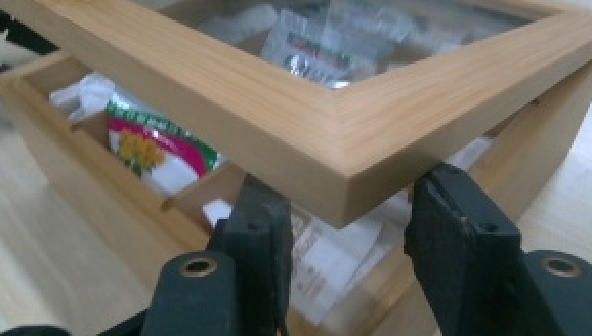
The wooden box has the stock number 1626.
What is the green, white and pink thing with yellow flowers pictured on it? It is a small packet, possibly a tea bag in its wrapper.
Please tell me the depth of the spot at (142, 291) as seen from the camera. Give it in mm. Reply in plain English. Maybe 217 millimeters.
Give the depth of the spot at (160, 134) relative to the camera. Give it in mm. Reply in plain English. 194 millimeters, roughly.
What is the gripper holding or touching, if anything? The corner of the wooden lid, it seems
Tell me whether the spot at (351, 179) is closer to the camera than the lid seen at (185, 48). Yes
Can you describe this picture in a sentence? A black two-fingered gripper is at the corner of a wooden box with a clear-windowed lid, which is partly open to show packets in the compartments inside.
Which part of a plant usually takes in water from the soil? The roots
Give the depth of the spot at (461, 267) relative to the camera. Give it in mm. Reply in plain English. I'd say 72 millimeters.
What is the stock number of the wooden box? The wooden box's stock number is 1626.
